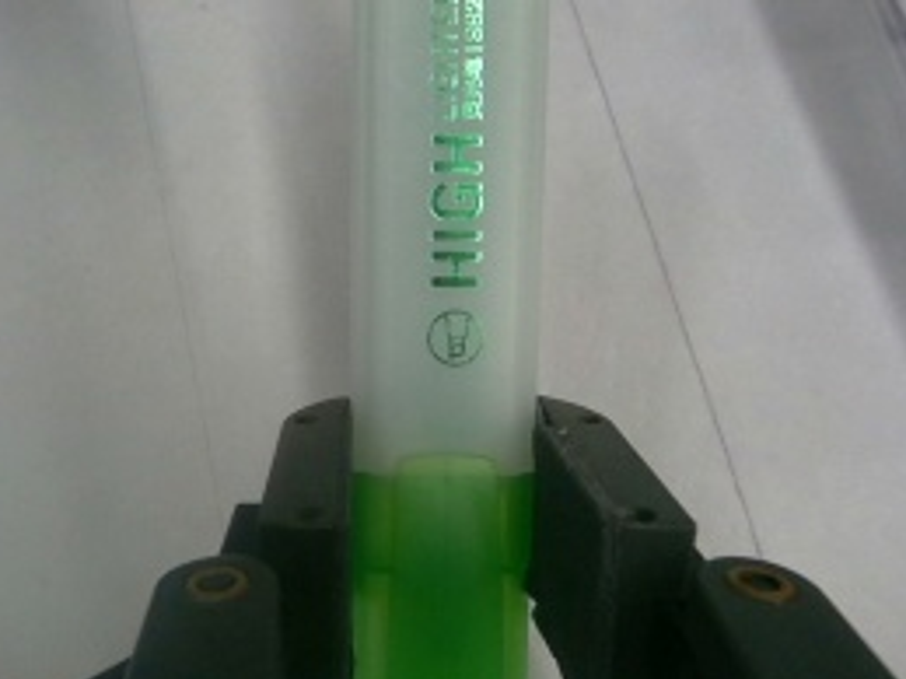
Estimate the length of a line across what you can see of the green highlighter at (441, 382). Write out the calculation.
Physical size: about 1.9 cm
Edge pixels: (354, 381), (532, 384)
Apparent size = sqrt((532 - 354)^2 + (384 - 381)^2) = 178 px
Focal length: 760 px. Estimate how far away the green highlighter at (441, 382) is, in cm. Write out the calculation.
Distance = focal length * physical size / apparent size = 760 * 1.9 / 178 = 8.1 cm
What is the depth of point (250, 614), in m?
0.06
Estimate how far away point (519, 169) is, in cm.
8.0
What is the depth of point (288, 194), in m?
0.15
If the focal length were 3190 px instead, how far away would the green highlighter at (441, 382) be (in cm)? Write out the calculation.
Distance = focal length * physical size / apparent size = 3190 * 1.9 / 178 = 34.1 cm
